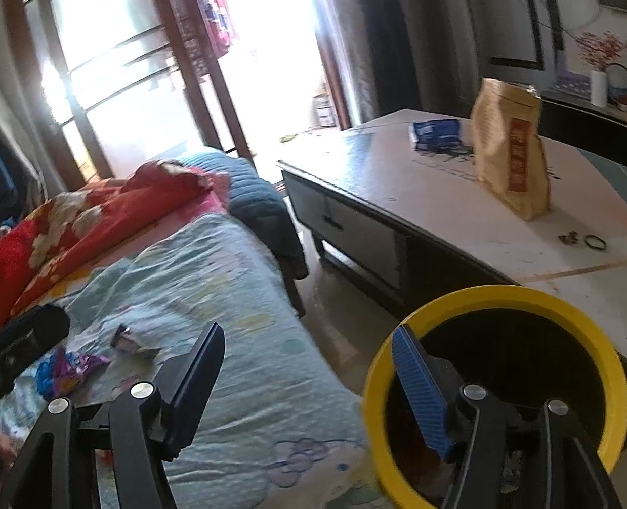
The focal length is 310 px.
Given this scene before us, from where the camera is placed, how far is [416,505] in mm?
162

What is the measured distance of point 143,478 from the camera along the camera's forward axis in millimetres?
44

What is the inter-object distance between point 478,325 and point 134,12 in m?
1.968

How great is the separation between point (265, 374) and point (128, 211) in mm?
521

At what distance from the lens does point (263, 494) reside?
6.30 inches

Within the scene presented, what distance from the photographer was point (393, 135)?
1026 mm

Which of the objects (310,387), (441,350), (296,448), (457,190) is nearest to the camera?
(296,448)

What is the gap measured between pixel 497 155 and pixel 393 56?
1.450m

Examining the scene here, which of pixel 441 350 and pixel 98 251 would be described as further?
pixel 98 251

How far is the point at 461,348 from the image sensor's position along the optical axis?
328 mm

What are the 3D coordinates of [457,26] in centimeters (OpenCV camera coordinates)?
(91.2, -143.0, 140.0)

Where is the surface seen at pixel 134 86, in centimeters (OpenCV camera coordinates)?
(-96.6, -91.2, 129.7)

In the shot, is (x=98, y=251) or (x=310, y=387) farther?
(x=98, y=251)

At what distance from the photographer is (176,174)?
0.581 meters

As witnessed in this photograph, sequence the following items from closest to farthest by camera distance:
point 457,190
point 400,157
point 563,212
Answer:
point 563,212 < point 457,190 < point 400,157

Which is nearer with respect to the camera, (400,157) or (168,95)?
(400,157)

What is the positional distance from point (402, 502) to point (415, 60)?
213.8 centimetres

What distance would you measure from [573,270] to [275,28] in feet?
8.182

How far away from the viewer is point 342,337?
97.2 centimetres

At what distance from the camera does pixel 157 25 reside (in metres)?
1.179

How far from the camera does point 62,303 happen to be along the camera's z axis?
0.410 meters

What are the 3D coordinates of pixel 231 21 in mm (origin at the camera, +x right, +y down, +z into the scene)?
(-576, -1659, 1690)

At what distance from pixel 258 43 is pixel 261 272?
2317 millimetres
